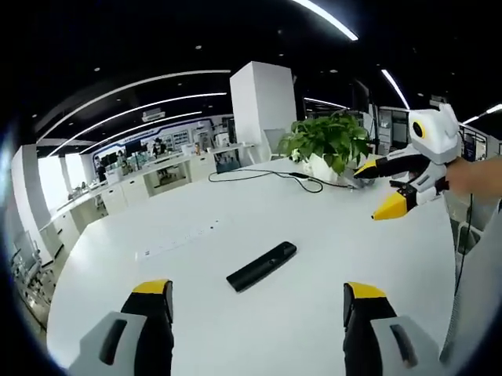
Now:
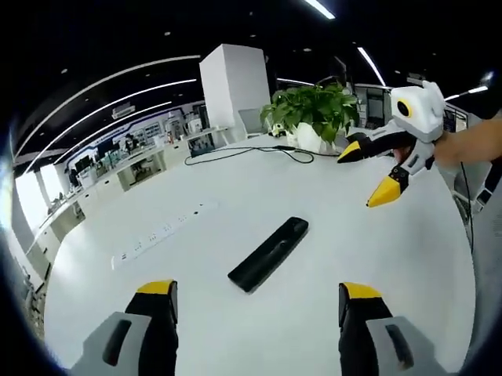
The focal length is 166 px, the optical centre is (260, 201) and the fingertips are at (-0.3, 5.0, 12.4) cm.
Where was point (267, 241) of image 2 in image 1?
[261, 257]
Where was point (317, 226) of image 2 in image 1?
[305, 251]
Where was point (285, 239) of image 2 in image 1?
[275, 258]
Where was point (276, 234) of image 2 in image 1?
[270, 253]
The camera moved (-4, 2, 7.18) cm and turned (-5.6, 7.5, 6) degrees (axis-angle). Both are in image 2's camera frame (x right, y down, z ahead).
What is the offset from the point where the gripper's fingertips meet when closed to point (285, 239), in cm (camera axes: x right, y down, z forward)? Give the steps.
Match in image 1: (275, 258)
Lens distortion: small
With the camera's turn undone = (275, 258) rotated by (5.6, -7.5, -6) degrees = (258, 239)
Parallax in x = 258 − 285 = -27 px
Pixels from centre = 258 − 260 = -2 px
Depth = (focal length × move right − pixels from centre × move ahead) / parallax = (166 × (-4) − (-2) × 7.18) / (-27) = (-664 − (-14.36)) / (-27) = -649.64 / (-27) = 24.1 cm
Right of the camera ≈ 3.8 cm
Down from the camera ≈ 5.7 cm
Offset = (right, down, depth) − fingertips = (3.8, 5.7, 24.1) − (-0.3, 5.0, 12.4) = (4.1, 0.7, 11.7) cm
Between the fingers? no
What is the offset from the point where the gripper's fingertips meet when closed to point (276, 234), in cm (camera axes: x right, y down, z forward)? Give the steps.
Match in image 1: (270, 253)
Lens distortion: small
With the camera's turn undone = (270, 253) rotated by (5.6, -7.5, -6) degrees = (253, 235)
Parallax in x = 253 − 276 = -23 px
Pixels from centre = 253 − 260 = -7 px
Depth = (focal length × move right − pixels from centre × move ahead) / parallax = (166 × (-4) − (-7) × 7.18) / (-23) = (-664 − (-50.26)) / (-23) = -613.74 / (-23) = 26.7 cm
Right of the camera ≈ 2.6 cm
Down from the camera ≈ 5.5 cm
Offset = (right, down, depth) − fingertips = (2.6, 5.5, 26.7) − (-0.3, 5.0, 12.4) = (2.9, 0.5, 14.3) cm
Between the fingers? no
